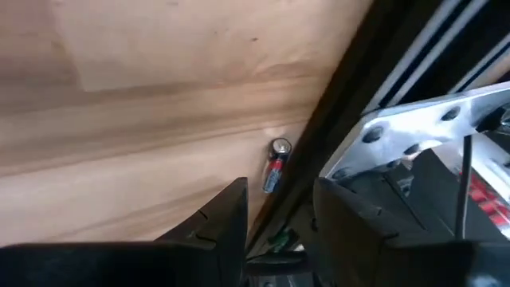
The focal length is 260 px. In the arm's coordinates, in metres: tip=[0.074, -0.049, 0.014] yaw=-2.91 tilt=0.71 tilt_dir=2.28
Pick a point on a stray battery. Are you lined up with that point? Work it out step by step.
Stray battery: pixel (280, 147)
Where the gripper would land, going straight down: (260, 137)
Gap right in the image ≈ 0.010 m
Gap up in the image ≈ -0.007 m
Image right, in the arm's axes = (cos(yaw), sin(yaw)) = (cos(-2.91), sin(-2.91)) = (-0.973, -0.230)
Image up, in the arm's axes = (-sin(yaw), cos(yaw)) = (0.230, -0.973)
Move = gap right × image right + gap up × image up = 0.010 × (-0.973, -0.230) + (-0.007) × (0.230, -0.973) = (-0.011, 0.005) m
New position = tip + move = (0.074, -0.049) + (-0.011, 0.005) = (0.063, -0.044) m
Length of the move = √((-0.011)² + 0.005²) = 0.012 m
Lined up (within 0.02 m)? 0.012 < 0.02, so yes
